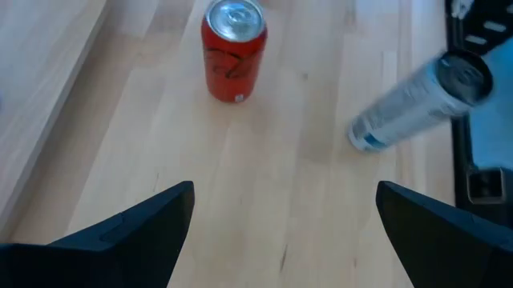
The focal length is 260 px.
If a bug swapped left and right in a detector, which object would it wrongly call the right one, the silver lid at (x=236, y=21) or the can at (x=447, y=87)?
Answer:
The silver lid.
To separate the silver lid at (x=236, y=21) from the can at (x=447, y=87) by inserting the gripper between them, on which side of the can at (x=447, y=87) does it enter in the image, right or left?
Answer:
Left.
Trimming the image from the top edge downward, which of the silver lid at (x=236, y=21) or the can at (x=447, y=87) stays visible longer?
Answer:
The can.
